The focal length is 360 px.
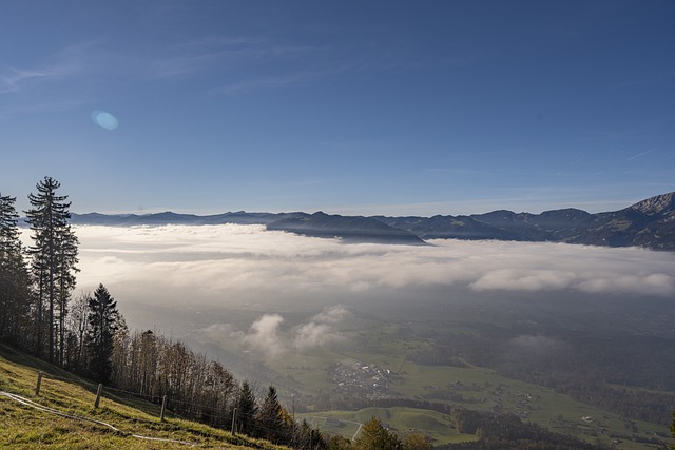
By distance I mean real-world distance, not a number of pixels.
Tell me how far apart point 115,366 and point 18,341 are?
1342cm

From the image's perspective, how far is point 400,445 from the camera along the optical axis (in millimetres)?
57344

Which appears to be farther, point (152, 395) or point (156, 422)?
point (152, 395)

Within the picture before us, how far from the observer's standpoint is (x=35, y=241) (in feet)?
146

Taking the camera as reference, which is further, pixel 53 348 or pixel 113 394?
pixel 53 348

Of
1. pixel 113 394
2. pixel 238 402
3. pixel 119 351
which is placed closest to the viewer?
pixel 113 394

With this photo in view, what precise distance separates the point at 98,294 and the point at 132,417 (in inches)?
1496

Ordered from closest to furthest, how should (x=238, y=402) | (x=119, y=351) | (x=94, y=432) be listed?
(x=94, y=432) < (x=238, y=402) < (x=119, y=351)

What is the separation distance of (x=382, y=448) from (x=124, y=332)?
4758 centimetres

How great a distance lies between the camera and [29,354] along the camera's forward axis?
45.6 m

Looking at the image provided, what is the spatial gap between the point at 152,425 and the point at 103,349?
114 ft

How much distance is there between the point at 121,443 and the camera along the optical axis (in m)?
19.4

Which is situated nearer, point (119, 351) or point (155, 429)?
point (155, 429)

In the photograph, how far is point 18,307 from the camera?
49.3m

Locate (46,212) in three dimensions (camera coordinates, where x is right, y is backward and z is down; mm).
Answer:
(-36013, -44125, -1569)

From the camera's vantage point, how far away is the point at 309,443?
45.8m

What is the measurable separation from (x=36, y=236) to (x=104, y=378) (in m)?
21.7

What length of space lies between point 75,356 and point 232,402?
25.9 m

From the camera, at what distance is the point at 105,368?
51.0 metres

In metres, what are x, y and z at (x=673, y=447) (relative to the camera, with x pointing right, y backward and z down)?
(42.25, -44.78, 27.99)

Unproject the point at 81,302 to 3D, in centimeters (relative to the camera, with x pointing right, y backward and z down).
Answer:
(-4524, -6297, 1380)

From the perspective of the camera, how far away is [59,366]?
48.7m

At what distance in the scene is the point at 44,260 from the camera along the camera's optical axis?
4569 cm
